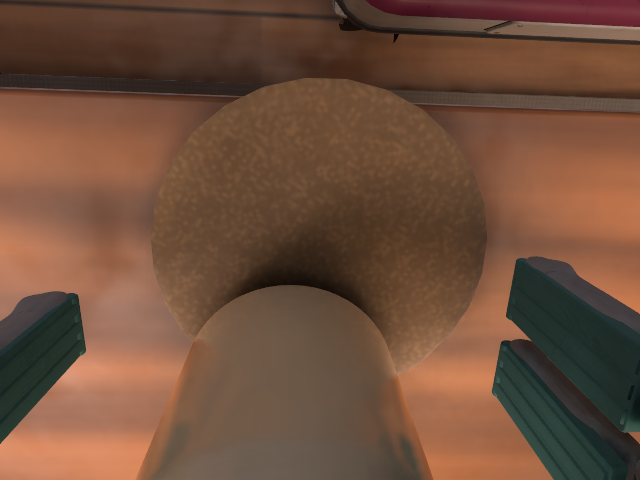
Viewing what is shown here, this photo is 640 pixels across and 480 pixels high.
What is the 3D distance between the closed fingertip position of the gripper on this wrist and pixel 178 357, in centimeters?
6.2

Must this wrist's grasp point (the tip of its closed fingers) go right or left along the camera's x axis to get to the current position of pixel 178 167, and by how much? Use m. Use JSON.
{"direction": "left", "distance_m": 0.036}

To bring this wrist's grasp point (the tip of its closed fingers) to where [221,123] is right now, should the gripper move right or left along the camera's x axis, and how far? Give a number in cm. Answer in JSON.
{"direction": "left", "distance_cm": 2.2}

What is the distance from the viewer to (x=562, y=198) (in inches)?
5.98

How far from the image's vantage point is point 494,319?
0.166 metres

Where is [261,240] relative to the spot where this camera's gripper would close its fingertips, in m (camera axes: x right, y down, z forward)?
(-0.012, -0.024, 0.013)

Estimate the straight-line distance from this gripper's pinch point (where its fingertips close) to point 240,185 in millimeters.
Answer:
45

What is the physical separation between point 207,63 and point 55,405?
1.570 ft

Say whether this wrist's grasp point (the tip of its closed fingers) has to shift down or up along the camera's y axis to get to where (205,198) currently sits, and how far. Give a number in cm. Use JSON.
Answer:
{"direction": "up", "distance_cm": 3.7}

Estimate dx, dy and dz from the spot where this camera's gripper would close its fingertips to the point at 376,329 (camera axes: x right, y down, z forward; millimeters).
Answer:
(24, 3, 7)

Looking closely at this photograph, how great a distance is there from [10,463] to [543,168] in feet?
0.751

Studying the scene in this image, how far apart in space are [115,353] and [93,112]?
85mm

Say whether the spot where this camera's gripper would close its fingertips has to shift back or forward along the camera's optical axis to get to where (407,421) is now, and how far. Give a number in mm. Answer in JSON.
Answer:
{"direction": "back", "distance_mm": 30}

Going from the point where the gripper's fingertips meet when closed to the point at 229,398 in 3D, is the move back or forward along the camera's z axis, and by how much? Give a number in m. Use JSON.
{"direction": "back", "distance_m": 0.042}

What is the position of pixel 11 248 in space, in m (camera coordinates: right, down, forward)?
(-0.103, 0.003, 0.149)

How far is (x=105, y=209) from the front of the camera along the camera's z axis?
0.146 meters

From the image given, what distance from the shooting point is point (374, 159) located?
0.135 meters

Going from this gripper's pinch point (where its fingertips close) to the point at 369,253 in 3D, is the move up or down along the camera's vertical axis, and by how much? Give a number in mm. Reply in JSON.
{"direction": "up", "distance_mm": 20}

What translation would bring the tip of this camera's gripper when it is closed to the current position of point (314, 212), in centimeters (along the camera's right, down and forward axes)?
(0.5, -3.3, 1.1)

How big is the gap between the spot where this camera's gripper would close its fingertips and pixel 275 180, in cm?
4.4
